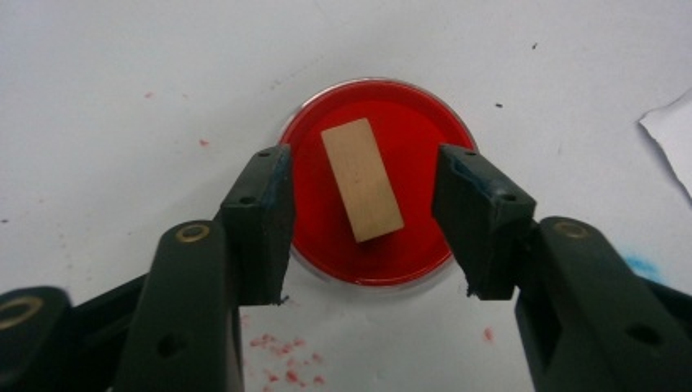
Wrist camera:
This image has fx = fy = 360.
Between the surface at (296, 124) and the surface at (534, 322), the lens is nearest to the surface at (534, 322).
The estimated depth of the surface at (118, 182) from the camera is 14 cm.
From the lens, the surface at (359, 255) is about 12 cm away.
